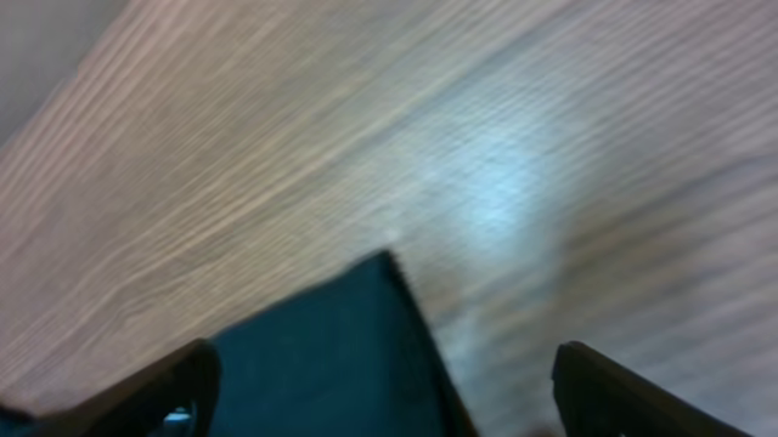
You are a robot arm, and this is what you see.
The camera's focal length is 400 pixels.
Q1. If we only count the gripper's forward direction, how far is the dark fabric seen at (336, 372) from the fingertips?
A1. 78 millimetres

Q2. My fingers vs the dark fabric seen at (336, 372): how far apart, left to right?
A2. 26 millimetres to the left

Q3. What is the up/down distance the TCP must travel in the tool frame to align with the dark fabric seen at (336, 372)?
A3. 84 millimetres down

